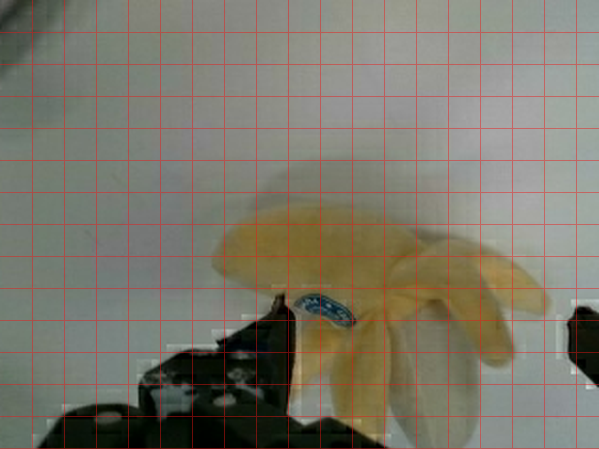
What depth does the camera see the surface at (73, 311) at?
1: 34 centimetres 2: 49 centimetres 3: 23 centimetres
3
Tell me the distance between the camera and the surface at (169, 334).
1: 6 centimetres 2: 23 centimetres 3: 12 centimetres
2
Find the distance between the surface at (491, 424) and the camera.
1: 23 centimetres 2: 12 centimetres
1
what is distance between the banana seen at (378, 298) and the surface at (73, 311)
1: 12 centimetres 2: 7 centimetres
1
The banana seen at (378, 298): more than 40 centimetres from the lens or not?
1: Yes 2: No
2
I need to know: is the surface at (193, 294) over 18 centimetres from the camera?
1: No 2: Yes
2
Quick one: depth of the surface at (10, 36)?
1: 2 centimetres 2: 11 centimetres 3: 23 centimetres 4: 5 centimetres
3
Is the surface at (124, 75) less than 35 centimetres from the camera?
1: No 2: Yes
2
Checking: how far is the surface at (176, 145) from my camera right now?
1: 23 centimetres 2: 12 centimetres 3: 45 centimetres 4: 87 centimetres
1
